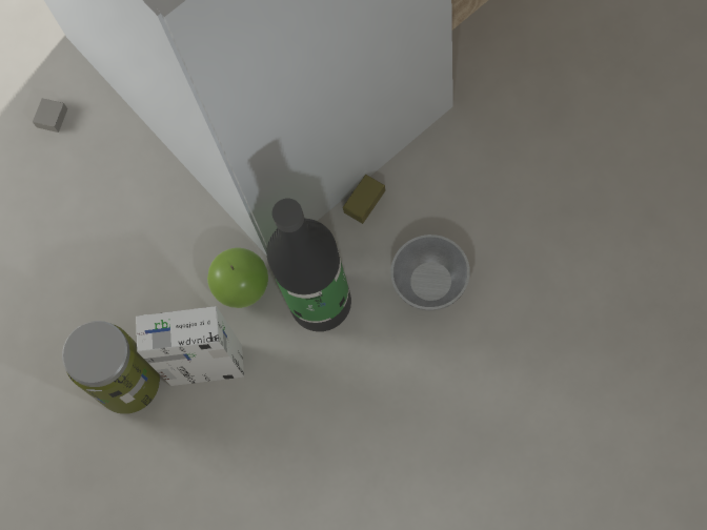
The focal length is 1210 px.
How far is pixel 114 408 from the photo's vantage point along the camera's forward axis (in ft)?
4.662

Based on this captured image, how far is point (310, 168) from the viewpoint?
4.522ft

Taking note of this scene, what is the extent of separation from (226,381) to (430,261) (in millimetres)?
287

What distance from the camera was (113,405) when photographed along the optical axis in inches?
55.21

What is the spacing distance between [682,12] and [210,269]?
69.3cm

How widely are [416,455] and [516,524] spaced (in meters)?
0.138

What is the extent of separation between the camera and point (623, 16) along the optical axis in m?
1.570

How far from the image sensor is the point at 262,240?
4.757 feet

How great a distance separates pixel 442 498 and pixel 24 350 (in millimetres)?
541

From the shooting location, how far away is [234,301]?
1.438 metres

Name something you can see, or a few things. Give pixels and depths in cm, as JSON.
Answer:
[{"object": "jar", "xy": [109, 367], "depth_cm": 132.1}, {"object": "block", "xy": [364, 199], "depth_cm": 149.4}, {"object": "box", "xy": [189, 346], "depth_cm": 130.9}]

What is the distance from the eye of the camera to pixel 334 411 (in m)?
1.433

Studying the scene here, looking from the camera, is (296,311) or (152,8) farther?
(296,311)

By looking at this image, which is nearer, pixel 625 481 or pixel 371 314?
pixel 625 481

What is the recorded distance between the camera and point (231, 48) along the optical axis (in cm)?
106.2

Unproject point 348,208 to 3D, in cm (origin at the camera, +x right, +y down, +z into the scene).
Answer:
(-0.6, -6.9, 149.2)

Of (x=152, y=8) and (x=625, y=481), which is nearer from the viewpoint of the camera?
(x=152, y=8)

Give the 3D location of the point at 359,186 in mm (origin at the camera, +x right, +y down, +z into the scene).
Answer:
(7, -97, 1500)
